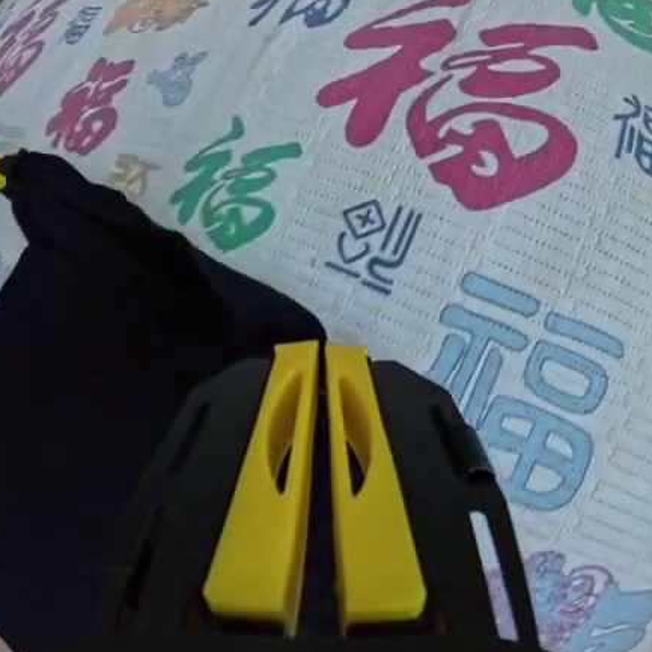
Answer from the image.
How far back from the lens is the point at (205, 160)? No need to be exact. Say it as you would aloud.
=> Thirty-five centimetres.
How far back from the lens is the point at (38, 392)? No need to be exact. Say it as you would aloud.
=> Thirty-eight centimetres.
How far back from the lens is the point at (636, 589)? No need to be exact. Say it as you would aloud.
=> Twenty-four centimetres.
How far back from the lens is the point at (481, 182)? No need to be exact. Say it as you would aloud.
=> Thirty centimetres.
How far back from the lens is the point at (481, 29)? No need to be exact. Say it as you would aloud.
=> Thirty-one centimetres.
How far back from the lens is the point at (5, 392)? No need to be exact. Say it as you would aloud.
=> Thirty-nine centimetres.
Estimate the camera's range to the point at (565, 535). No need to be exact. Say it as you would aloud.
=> Twenty-five centimetres.
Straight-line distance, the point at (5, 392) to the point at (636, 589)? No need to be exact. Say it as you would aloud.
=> Sixty-four centimetres.
